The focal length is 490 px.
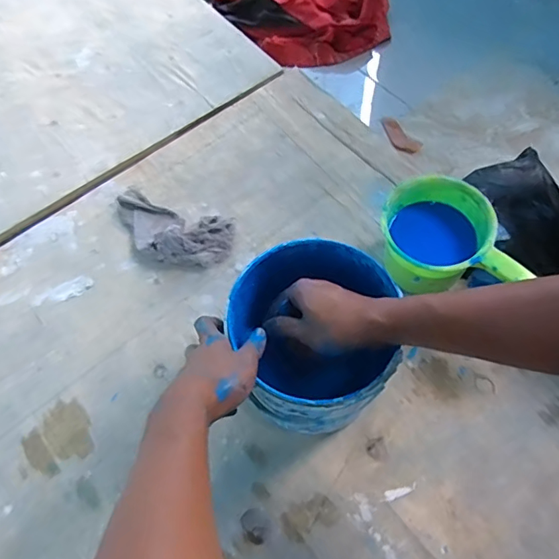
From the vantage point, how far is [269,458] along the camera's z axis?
0.61m

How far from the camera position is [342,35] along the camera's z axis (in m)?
0.99

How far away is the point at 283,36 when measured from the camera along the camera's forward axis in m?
0.98

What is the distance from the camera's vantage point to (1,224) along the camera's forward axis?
0.74 m

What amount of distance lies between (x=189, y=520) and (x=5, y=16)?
103.9cm

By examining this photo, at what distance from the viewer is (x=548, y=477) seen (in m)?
0.58

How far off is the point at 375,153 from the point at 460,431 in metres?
0.43

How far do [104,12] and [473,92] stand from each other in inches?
28.55

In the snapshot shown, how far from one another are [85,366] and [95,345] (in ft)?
0.10

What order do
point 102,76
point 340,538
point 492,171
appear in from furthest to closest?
1. point 102,76
2. point 492,171
3. point 340,538

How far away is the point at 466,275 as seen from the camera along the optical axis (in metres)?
0.69

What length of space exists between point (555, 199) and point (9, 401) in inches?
33.62

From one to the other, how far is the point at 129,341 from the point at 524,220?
1.874ft

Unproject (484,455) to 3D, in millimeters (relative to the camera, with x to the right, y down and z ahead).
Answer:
(251, 215, 602)

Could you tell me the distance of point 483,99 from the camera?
947mm

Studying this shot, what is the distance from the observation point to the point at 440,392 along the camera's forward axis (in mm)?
634

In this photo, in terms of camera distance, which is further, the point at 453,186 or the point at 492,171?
the point at 492,171

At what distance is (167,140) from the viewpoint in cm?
81.1

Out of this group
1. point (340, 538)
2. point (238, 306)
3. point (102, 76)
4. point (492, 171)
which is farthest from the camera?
point (102, 76)

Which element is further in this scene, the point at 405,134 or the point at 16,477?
the point at 405,134

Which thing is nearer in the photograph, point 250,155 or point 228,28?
point 250,155

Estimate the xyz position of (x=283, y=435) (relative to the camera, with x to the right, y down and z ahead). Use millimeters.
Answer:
(5, 195, 616)

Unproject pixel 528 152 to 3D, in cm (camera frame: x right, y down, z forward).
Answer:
(40.6, -20.7, 80.2)
